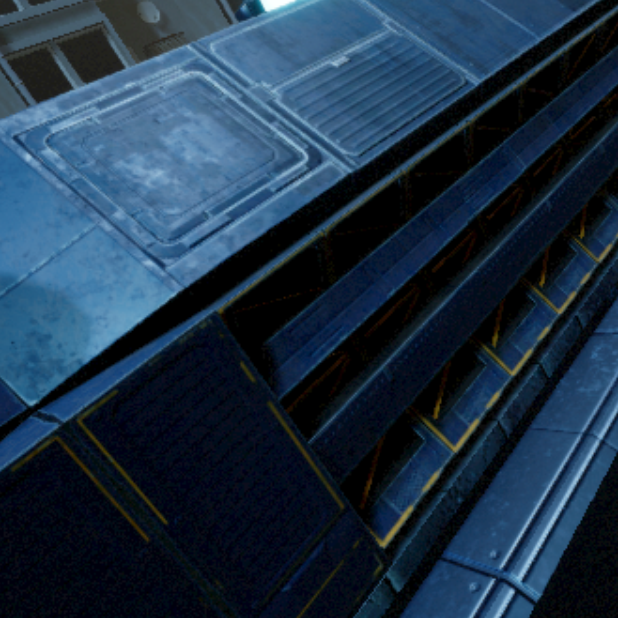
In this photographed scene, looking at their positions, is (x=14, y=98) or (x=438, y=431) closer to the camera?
(x=438, y=431)

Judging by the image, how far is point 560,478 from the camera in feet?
7.65

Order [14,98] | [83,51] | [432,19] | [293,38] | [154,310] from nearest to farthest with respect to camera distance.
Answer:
[154,310] < [293,38] < [432,19] < [14,98] < [83,51]

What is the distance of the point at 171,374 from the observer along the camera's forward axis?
185 cm

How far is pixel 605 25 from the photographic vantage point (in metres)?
3.35

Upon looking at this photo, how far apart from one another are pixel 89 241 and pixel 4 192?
1.15ft

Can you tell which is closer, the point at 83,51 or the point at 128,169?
the point at 128,169

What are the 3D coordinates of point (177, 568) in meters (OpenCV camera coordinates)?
(-0.36, 0.75, 1.82)

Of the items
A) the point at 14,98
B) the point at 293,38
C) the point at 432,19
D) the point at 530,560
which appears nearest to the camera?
the point at 530,560

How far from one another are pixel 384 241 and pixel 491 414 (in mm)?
963

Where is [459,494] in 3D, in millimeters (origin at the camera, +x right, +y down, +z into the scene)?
(638, 776, 2443)

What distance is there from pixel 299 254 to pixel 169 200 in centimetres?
48

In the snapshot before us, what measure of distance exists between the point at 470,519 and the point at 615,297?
1.63m

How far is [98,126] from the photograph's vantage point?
90.8 inches

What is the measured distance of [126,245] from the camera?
6.70 ft

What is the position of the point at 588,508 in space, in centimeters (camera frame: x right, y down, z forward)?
(111, 79, 224)

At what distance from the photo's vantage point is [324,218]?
2.35 m

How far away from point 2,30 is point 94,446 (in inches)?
616

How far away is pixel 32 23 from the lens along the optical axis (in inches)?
587

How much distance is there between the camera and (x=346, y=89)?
263 cm

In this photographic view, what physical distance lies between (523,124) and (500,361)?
1263mm

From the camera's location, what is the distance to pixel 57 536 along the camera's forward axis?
167cm

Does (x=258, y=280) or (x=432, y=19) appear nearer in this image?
(x=258, y=280)
